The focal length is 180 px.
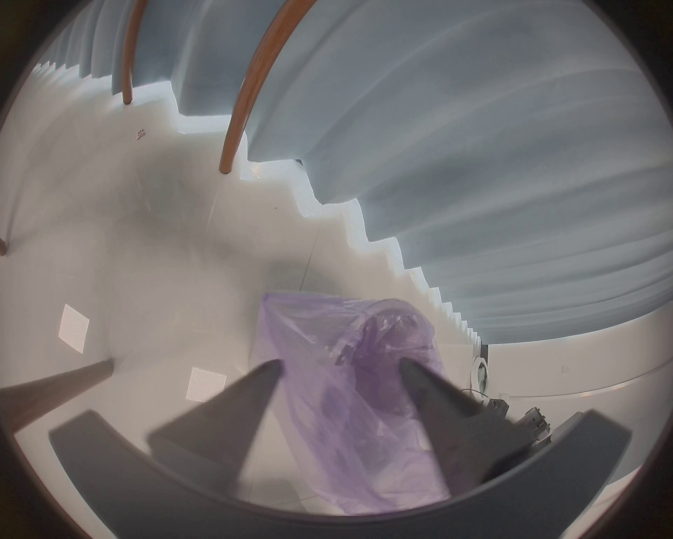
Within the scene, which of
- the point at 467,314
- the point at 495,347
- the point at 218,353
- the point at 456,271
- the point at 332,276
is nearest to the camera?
the point at 218,353

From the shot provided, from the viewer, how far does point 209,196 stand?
0.300m

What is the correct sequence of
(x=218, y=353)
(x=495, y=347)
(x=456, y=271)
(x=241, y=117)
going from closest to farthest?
(x=241, y=117) → (x=218, y=353) → (x=456, y=271) → (x=495, y=347)

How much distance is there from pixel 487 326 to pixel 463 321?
189 millimetres

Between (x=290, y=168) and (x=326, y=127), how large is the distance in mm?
166

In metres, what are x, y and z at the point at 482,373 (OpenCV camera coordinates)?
(1.434, 1.007, 1.321)

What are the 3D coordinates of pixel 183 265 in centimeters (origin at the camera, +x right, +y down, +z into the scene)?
(-26.3, -0.8, 25.5)

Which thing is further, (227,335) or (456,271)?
(456,271)

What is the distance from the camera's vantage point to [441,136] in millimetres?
260

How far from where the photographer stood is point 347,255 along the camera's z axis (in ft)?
1.682

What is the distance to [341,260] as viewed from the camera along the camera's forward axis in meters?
0.496

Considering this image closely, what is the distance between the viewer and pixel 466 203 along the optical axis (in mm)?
328

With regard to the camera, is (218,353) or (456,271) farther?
(456,271)

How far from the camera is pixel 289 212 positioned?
414mm

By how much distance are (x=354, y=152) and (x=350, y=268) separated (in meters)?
0.297

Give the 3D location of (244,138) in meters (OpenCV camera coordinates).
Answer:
(-0.229, -0.331, 0.363)

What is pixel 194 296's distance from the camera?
0.854 ft

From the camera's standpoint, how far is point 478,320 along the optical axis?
1.007 m

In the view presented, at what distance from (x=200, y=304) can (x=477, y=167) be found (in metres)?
0.599

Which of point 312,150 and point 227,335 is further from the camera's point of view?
point 312,150

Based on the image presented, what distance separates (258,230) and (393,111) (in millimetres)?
340

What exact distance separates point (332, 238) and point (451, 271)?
1.699 feet

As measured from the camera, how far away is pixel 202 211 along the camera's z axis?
287 mm
